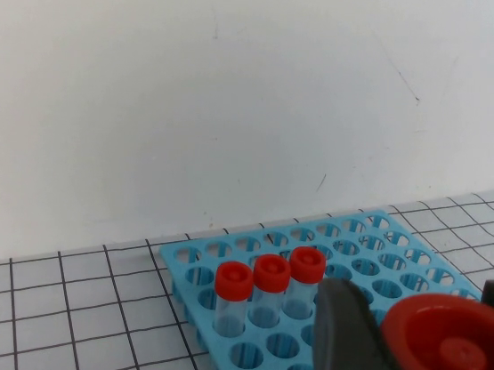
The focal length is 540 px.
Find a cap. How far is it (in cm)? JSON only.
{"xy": [233, 277], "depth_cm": 43.6}
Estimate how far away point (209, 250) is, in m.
0.583
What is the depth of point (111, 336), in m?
0.519
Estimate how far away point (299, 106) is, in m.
0.614
